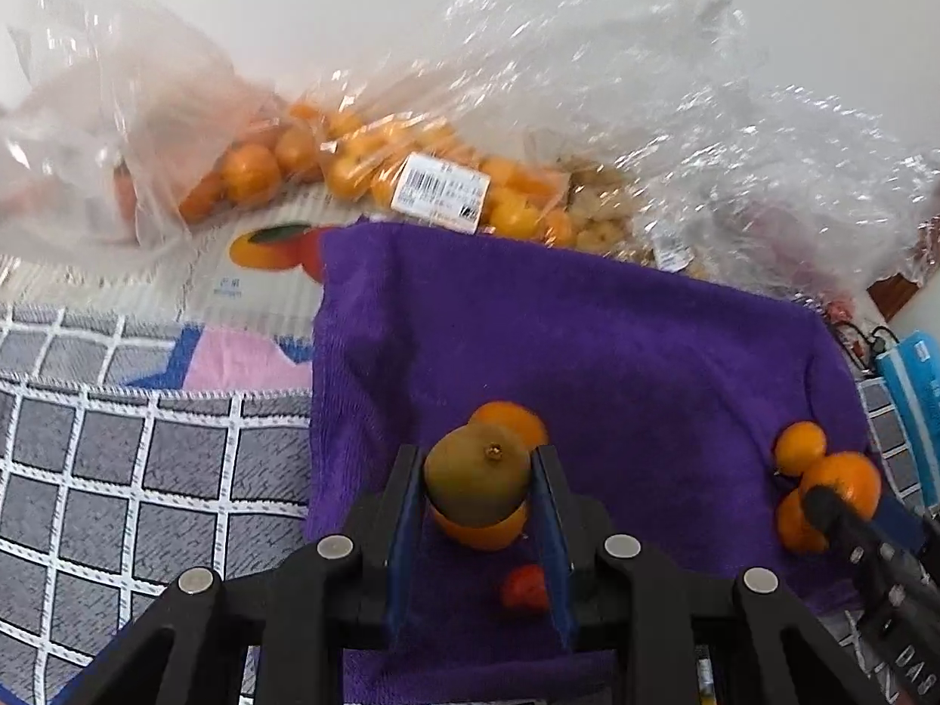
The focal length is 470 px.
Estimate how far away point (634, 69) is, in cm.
25.6
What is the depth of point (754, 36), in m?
0.27
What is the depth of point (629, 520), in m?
0.20
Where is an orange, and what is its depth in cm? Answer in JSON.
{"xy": [800, 445], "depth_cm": 22.1}
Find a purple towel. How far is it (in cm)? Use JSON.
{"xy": [666, 384], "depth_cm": 25.3}
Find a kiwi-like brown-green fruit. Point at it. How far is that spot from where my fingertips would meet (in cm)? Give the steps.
Where the fingertips would meet: pixel (475, 462), depth ~ 13.1 cm
Kiwi-like brown-green fruit: pixel (477, 472), depth ~ 10.1 cm
Forward = object depth - fingertip depth = 10.1 - 13.1 = -3.0 cm
Right of the fingertips ~ 0.1 cm
Down from the fingertips ~ -0.5 cm
Total distance = sqrt(forward**2 + right**2 + down**2) = sqrt((-3.0)**2 + 0.1**2 + (-0.5)**2) = 3.0 cm
